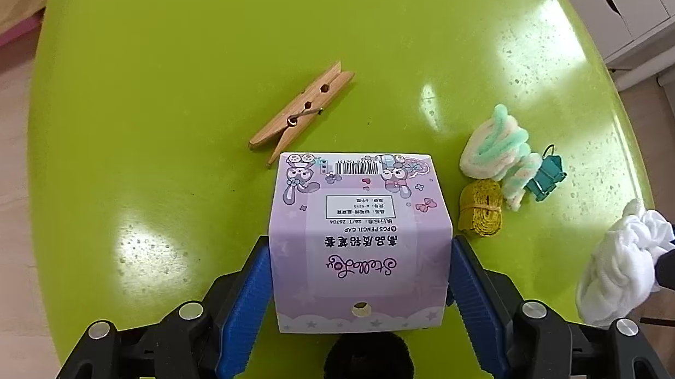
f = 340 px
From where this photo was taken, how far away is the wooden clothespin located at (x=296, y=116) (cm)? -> Looks like 14.4 centimetres.
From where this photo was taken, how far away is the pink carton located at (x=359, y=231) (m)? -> The camera is 0.111 metres from the pink carton located at (x=359, y=231).
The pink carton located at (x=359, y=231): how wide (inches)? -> I'd estimate 2.5 inches.
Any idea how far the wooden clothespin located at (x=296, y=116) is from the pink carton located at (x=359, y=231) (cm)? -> ~6.1 centimetres
